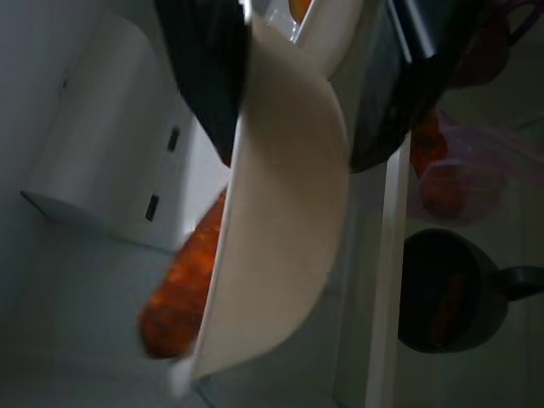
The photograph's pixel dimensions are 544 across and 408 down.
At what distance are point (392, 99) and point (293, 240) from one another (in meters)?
0.039

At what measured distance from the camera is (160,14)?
61 mm

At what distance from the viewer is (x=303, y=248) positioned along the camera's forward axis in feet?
0.290

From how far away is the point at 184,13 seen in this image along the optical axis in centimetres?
6.0

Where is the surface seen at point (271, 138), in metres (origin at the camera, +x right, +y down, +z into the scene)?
(0.000, -0.013, 0.075)

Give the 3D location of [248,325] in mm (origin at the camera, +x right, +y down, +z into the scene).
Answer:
(-6, 32, 87)

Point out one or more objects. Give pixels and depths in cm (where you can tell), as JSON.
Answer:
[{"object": "white bowl", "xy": [280, 230], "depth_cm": 8.1}, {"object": "reddish sausage", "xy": [183, 285]}]

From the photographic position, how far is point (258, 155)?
2.95 inches

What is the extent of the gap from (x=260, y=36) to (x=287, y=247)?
0.048m

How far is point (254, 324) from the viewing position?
88 millimetres

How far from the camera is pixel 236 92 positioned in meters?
0.069

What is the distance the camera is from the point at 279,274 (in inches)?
3.38

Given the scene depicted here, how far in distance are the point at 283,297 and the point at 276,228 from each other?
0.021 m

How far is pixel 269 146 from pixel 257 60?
18mm

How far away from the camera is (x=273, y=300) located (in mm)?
88
